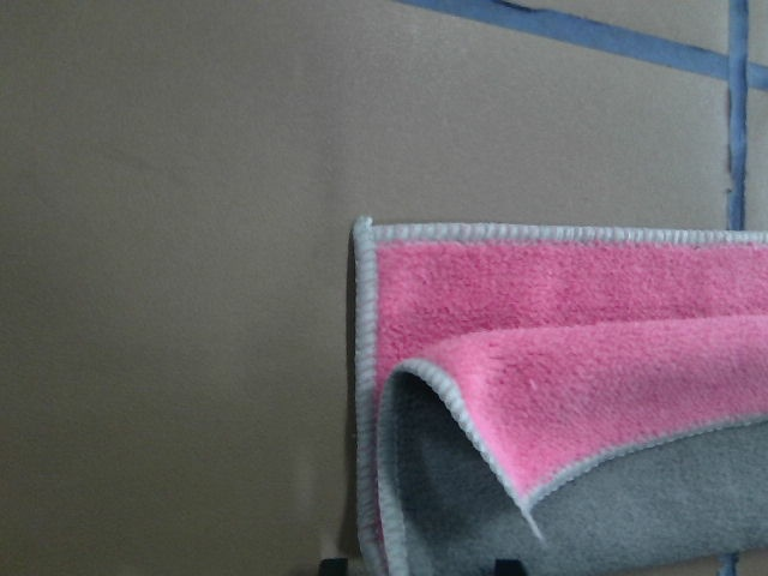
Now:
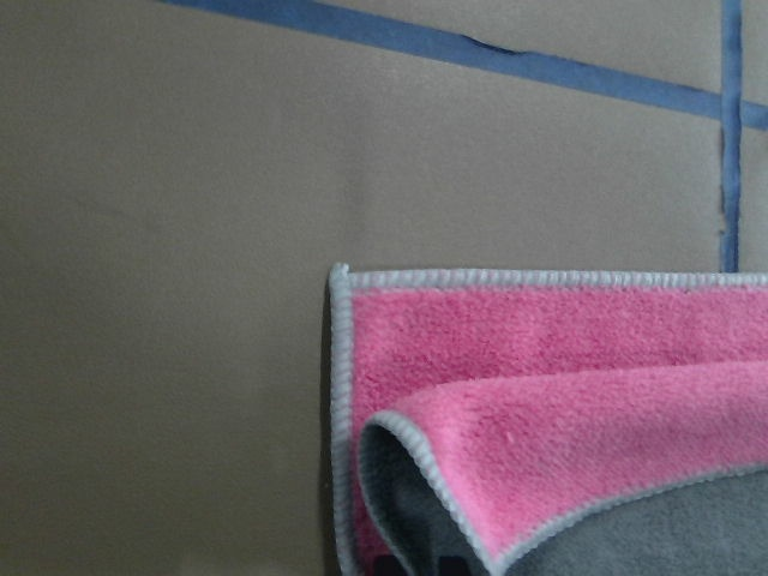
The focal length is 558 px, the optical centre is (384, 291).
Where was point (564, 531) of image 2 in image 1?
[582, 475]
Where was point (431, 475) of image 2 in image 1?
[462, 419]
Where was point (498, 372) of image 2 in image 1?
[518, 324]
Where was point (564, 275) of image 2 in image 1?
[580, 231]
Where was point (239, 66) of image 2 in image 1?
[261, 18]
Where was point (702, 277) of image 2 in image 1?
[711, 235]
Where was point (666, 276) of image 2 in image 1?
[677, 233]
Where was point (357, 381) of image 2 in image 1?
[381, 331]
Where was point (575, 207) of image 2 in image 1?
[589, 164]
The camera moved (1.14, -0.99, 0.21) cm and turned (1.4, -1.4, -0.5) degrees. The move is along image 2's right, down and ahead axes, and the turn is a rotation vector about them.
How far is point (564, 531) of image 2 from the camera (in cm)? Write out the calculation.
In image 1: (582, 475)
Lens distortion: small
Without the rotation = (582, 475) rotated by (-1.4, 1.4, 0.5) degrees = (598, 494)
Disparity in y = 494 − 531 = -37 px
Pixels from centre = 494 − 291 = 203 px
Depth = (focal length × move down − pixels from centre × move ahead) / disparity = (558 × (-0.99) − 203 × 0.21) / (-37) = (-552.42 − 42.63) / (-37) = -595.05 / (-37) = 16.1 cm
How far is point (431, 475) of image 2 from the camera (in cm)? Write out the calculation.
In image 1: (462, 419)
Lens distortion: small
Without the rotation = (462, 419) rotated by (-1.4, 1.4, 0.5) degrees = (475, 435)
Disparity in x = 475 − 431 = 44 px
Pixels from centre = 475 − 384 = 91 px
Depth = (focal length × move right − pixels from centre × move ahead) / disparity = (558 × 1.14 − 91 × 0.21) / 44 = (636.12 − 19.11) / 44 = 617.01 / 44 = 14.0 cm
